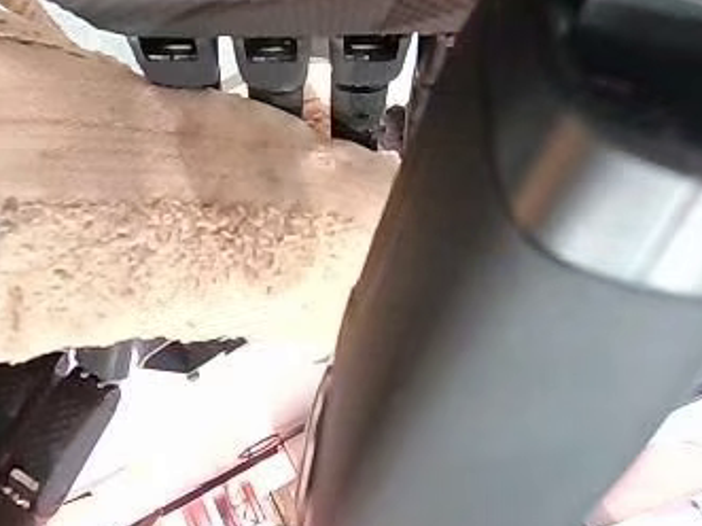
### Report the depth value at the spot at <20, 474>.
About 17.0 centimetres

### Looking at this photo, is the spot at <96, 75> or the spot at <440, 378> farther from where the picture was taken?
The spot at <96, 75>

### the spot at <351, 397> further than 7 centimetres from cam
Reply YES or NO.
YES

